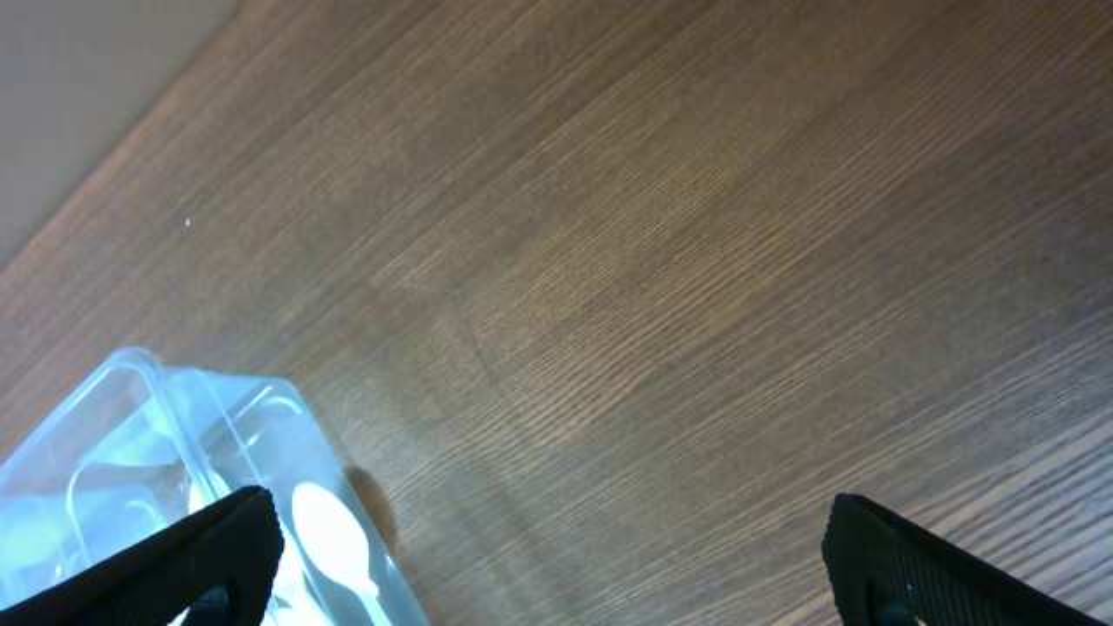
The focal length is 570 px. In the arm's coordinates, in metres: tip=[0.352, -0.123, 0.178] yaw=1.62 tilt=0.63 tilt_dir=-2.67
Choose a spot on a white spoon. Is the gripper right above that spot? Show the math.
White spoon: pixel (331, 531)
Spot straight below the gripper: (666, 435)
Offset right in the image ~ -0.182 m
Offset up in the image ~ -0.056 m
Image right, in the arm's axes = (cos(yaw), sin(yaw)) = (cos(1.62), sin(1.62)) = (-0.049, 0.999)
Image up, in the arm's axes = (-sin(yaw), cos(yaw)) = (-0.999, -0.049)
Move = offset right * image right + offset up * image up = -0.182 * (-0.049, 0.999) + (-0.056) * (-0.999, -0.049) = (0.065, -0.179) m
New position = tip + move = (0.352, -0.123) + (0.065, -0.179) = (0.417, -0.302) m
Length of the move = sqrt(0.065**2 + (-0.179)**2) = 0.190 m
Lined up (within 0.02 m)? 0.190 >= 0.02, so no
